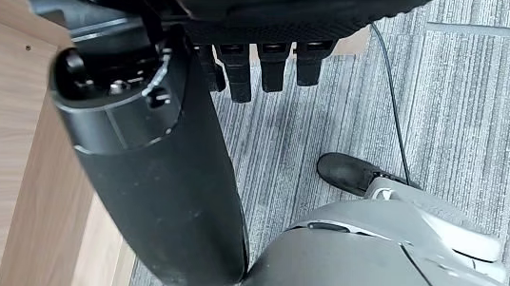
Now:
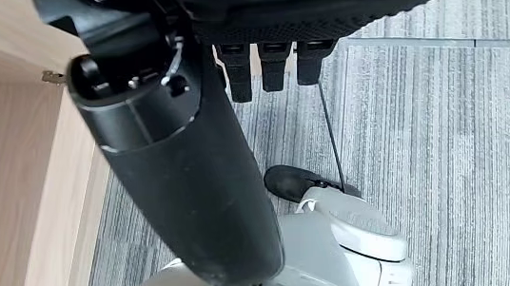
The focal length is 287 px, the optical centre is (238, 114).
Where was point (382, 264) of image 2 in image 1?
[475, 262]
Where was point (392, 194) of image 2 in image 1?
[458, 195]
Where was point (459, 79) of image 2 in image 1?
out of view
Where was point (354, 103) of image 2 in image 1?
[426, 93]
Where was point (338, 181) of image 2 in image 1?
[400, 176]
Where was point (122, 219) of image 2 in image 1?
hidden
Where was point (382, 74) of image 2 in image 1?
[463, 65]
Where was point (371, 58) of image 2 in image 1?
[451, 46]
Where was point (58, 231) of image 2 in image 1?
hidden
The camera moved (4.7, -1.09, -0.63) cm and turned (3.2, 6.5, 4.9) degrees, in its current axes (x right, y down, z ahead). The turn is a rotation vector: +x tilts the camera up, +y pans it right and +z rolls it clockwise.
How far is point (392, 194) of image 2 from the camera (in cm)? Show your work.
In image 1: (458, 195)
Lens distortion: small
With the camera's turn undone = (458, 195) rotated by (-3.2, -6.5, -4.9) degrees = (419, 189)
Disparity in x = 419 - 392 = 27 px
Pixels from centre = 419 - 238 = 181 px
Depth = (focal length × move right - pixels from centre × move ahead) / disparity = (287 × 4.7 - 181 × (-0.63)) / 27 = (1348.9 - (-114.03)) / 27 = 1462.93 / 27 = 54.2 cm
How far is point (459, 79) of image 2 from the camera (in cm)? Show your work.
In image 1: out of view, so can't triangulate
Estimated depth ≈ 54.0 cm
